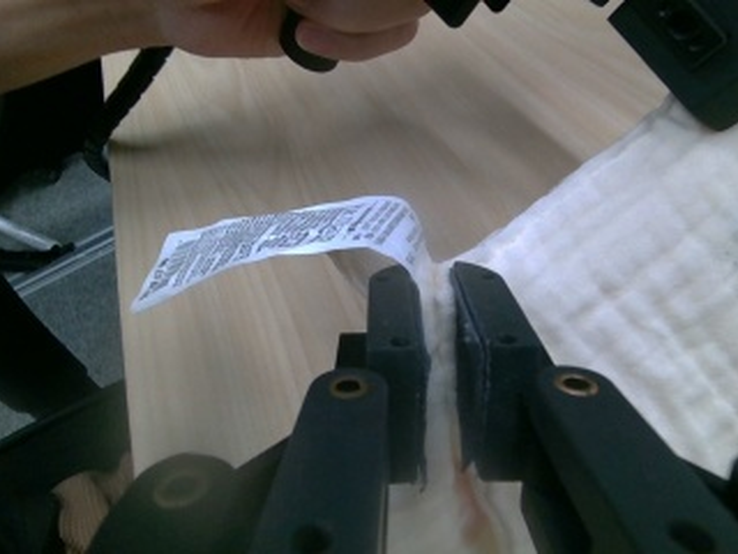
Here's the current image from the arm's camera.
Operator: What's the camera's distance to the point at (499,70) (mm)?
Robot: Approximately 224 mm
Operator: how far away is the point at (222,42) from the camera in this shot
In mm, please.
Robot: Approximately 180 mm
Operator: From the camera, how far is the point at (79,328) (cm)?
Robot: Approximately 112.6 cm
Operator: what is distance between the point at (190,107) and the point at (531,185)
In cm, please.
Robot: Approximately 18.7 cm
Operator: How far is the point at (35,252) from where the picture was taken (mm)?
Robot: Approximately 1267 mm
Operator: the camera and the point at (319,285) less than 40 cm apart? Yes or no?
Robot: Yes
